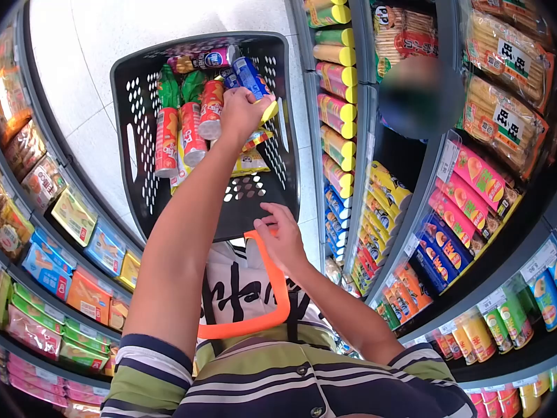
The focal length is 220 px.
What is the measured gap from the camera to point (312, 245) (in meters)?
1.818

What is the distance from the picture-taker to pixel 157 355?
136 mm

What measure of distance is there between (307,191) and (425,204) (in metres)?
0.934

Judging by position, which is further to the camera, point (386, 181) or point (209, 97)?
point (386, 181)

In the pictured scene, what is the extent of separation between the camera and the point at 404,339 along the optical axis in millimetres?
649

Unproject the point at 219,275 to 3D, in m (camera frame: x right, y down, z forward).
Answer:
(-0.164, 0.185, 0.559)

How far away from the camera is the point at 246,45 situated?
24.34 inches

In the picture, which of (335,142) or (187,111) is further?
(335,142)

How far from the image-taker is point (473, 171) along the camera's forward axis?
11.60 inches

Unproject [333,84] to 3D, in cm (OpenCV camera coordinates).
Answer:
(20.5, -46.3, 67.9)

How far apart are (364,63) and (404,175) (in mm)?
979

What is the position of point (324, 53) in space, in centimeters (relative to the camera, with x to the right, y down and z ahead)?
(16.7, -57.1, 62.4)

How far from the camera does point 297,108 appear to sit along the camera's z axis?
0.974 metres

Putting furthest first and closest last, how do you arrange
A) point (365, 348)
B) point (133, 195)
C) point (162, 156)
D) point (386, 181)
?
point (386, 181) → point (162, 156) → point (133, 195) → point (365, 348)

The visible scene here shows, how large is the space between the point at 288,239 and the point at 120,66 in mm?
504

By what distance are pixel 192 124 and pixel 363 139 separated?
0.550m

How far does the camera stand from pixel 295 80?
878 millimetres

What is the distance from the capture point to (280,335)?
0.433 meters

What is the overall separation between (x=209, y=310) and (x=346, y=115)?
2.483 feet

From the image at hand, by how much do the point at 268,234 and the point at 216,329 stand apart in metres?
0.241

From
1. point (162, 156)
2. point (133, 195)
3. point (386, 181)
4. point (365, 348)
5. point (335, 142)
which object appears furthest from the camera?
point (335, 142)

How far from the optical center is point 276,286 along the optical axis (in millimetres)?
439

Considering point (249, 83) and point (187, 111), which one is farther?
point (187, 111)
